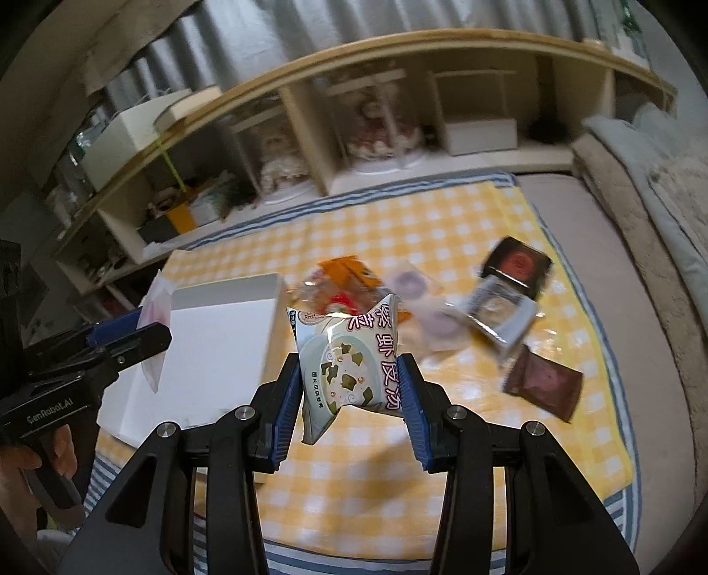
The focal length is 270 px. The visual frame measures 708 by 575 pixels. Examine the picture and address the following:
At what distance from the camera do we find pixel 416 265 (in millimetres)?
350

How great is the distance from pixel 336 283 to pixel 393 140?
33.0 centimetres

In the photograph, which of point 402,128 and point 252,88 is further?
point 402,128

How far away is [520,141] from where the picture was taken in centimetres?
47.9

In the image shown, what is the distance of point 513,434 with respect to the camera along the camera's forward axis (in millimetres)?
63

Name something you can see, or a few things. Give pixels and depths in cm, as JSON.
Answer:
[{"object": "brown packet", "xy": [544, 383], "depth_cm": 20.1}, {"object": "yellow checked cloth", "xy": [391, 490], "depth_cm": 19.3}, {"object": "pale green soup packet", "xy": [350, 361], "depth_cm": 10.2}, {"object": "low wooden shelf", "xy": [398, 111], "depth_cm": 43.8}, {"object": "dark box", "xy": [516, 266], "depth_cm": 27.1}]

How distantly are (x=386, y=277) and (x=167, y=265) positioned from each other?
48.3cm

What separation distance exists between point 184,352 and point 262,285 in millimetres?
168

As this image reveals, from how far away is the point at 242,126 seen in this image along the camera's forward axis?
1.497 feet

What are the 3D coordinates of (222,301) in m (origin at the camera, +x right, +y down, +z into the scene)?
(-0.196, 0.016, 0.394)

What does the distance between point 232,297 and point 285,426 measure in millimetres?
351

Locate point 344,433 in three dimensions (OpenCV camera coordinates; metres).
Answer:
(-0.004, 0.140, 0.244)

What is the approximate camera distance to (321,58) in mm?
313

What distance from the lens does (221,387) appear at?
0.304 metres

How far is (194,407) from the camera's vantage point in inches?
11.50

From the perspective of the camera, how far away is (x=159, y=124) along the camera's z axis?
38.0cm

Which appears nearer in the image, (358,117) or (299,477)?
(299,477)

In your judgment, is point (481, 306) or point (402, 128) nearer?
point (481, 306)
